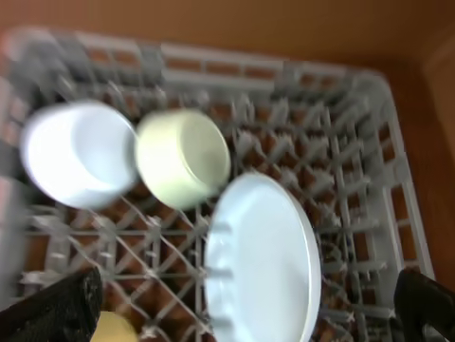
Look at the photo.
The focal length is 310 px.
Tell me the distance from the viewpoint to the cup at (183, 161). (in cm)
32.1
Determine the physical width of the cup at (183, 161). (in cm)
11.0
